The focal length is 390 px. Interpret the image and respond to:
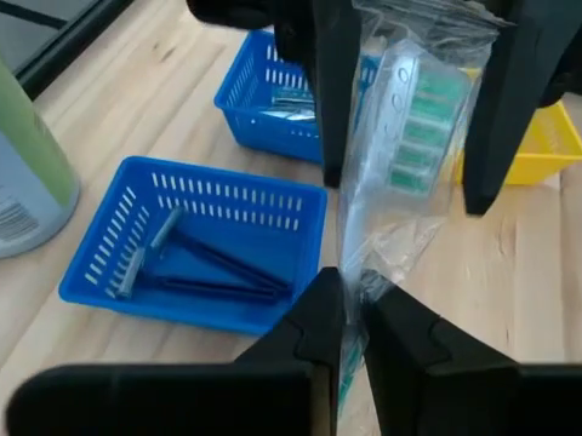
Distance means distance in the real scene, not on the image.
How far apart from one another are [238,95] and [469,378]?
1.176 ft

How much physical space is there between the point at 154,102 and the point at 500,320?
1.247 ft

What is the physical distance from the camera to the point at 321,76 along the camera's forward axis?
99mm

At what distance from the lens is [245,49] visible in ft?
1.21

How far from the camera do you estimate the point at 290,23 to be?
13.7 centimetres

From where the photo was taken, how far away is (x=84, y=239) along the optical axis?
10.18 inches

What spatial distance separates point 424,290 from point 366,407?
0.342ft

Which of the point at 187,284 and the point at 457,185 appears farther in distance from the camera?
the point at 457,185

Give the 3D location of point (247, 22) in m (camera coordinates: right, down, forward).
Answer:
(-0.018, -0.082, 0.166)

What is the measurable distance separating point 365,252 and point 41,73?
431 mm

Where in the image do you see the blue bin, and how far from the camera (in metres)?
(197, 242), 0.317 metres

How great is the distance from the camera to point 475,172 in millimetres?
93

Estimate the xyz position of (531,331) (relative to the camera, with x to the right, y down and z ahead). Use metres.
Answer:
(0.194, 0.091, 0.301)

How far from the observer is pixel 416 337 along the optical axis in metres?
0.07

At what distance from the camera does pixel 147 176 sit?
304 millimetres

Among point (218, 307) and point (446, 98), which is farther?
point (218, 307)

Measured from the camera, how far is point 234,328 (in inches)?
9.54

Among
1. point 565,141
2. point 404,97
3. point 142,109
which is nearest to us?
point 404,97
